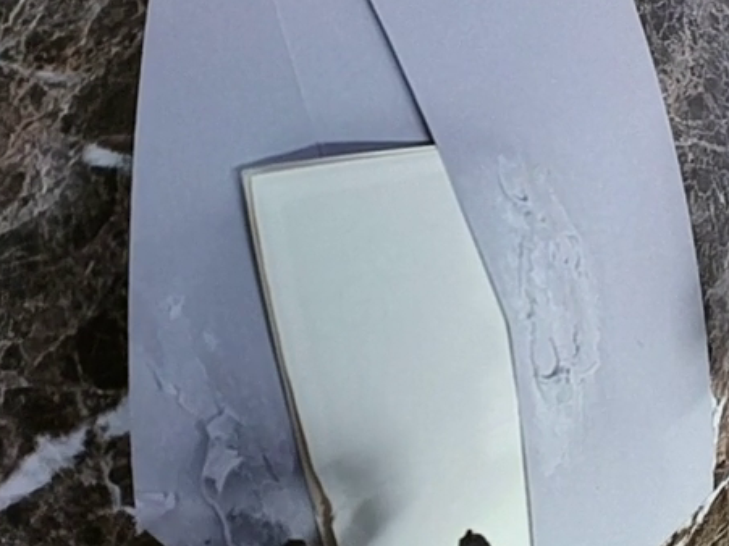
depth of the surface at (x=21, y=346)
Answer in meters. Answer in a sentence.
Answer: The surface at (x=21, y=346) appears at a camera distance of 0.084 meters.
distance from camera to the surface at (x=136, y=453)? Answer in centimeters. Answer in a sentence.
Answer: Measured from the camera, the surface at (x=136, y=453) is 9.3 centimeters away.
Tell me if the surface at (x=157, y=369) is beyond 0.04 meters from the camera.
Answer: Yes.
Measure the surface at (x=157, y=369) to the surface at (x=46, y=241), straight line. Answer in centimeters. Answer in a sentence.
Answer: As the crow flies, the surface at (x=157, y=369) to the surface at (x=46, y=241) is 3.0 centimeters.
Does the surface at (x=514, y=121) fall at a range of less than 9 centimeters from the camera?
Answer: No.
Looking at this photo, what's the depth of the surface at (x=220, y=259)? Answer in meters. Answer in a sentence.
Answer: The camera sees the surface at (x=220, y=259) at a depth of 0.098 meters.
